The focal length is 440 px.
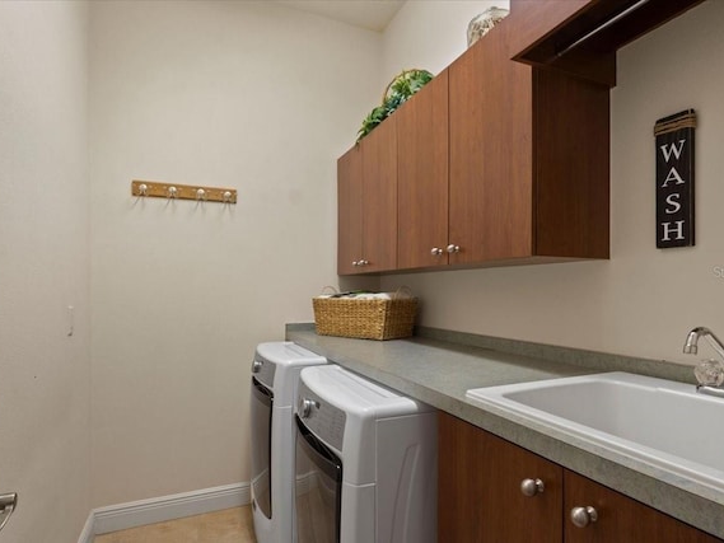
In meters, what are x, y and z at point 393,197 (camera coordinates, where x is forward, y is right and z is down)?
(2.07, 0.15, -0.35)

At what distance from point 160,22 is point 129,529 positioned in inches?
107

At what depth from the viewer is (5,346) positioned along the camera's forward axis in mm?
1052

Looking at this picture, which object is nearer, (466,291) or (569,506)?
(569,506)

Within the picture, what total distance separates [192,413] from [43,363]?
3.87ft

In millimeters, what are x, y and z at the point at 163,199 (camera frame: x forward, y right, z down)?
(2404, -1079, -395)

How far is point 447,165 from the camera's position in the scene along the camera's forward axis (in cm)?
166

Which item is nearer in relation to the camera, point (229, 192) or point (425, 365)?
point (425, 365)

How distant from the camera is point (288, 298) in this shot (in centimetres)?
267

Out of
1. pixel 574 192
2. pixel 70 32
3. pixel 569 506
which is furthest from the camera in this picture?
pixel 70 32

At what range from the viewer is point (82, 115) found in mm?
2085

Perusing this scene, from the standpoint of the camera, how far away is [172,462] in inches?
94.5

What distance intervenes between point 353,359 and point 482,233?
25.4 inches

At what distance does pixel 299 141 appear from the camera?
2731 millimetres

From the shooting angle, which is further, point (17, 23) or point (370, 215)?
point (370, 215)

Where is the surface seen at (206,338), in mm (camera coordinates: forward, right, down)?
(2482, -873, 380)

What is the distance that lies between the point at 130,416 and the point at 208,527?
705 millimetres

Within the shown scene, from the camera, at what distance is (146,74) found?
7.82 ft

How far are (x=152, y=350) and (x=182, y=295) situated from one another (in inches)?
12.9

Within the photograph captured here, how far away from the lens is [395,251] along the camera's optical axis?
6.75ft

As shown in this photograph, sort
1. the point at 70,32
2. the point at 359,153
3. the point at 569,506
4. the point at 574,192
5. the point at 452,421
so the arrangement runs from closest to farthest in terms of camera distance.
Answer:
the point at 569,506
the point at 452,421
the point at 574,192
the point at 70,32
the point at 359,153

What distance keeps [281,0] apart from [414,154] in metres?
1.54

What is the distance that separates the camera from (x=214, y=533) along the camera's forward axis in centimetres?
223
